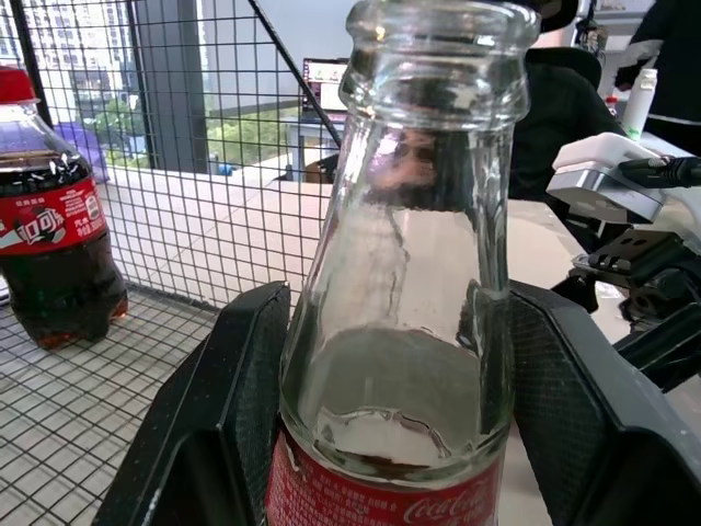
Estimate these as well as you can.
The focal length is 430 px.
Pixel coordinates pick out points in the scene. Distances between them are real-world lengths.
distance between the spot at column 359, row 33 and the spot at column 277, row 506: 9 centimeters.
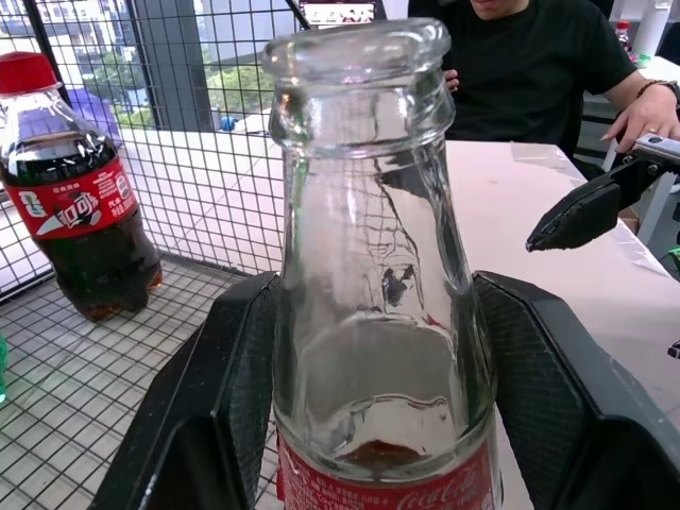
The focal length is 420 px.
distance between the spot at column 250, row 361 and the spot at column 562, row 38: 114 centimeters.
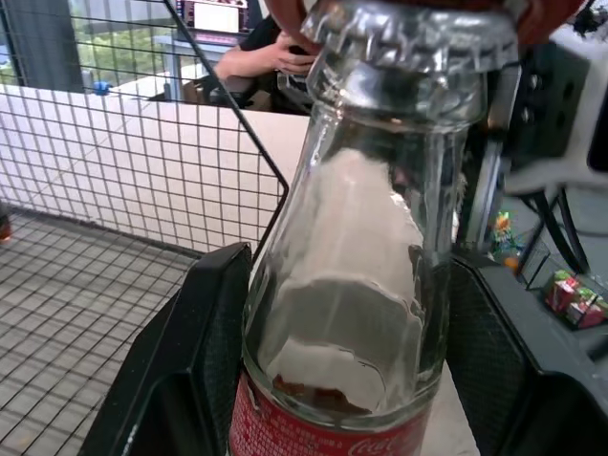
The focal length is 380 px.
distance between the spot at column 533, row 64 and the spot at column 439, row 79: 9 centimeters.
